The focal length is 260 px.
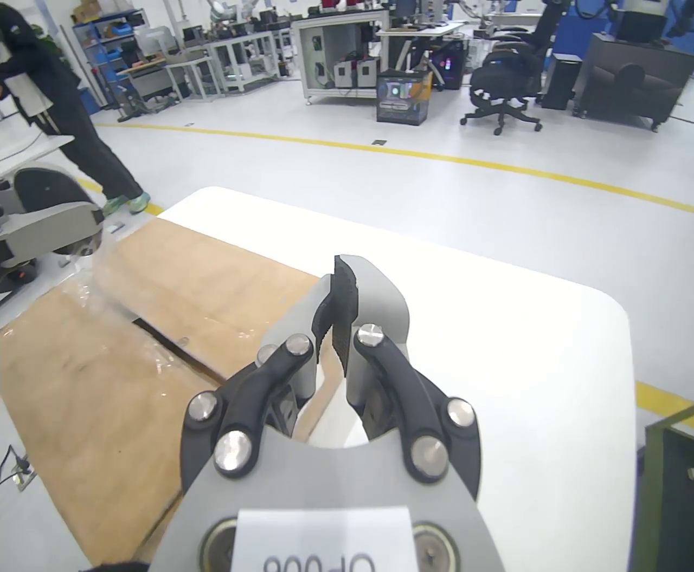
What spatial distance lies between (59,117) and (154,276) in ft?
7.098

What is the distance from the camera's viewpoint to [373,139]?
236.4 cm

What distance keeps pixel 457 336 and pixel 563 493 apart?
0.644ft

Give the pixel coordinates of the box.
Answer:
(179, 264)

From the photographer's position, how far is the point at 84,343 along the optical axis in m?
0.238

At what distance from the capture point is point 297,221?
1.956ft

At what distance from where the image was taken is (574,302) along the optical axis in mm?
371

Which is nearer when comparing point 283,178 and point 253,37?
point 283,178

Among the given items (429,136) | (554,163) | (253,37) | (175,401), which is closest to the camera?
(175,401)

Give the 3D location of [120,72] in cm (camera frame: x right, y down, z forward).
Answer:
(-340.0, -334.4, 387.5)

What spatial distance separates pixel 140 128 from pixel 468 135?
171.69 inches

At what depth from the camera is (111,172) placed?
6.008ft

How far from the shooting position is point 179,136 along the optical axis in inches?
123.88

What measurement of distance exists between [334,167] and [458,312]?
1956mm

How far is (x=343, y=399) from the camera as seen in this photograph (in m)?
0.330

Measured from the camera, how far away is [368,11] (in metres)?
2.478

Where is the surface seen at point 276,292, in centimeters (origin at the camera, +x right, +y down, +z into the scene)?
(-5.4, 1.2, 24.5)

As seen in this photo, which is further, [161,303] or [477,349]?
[477,349]
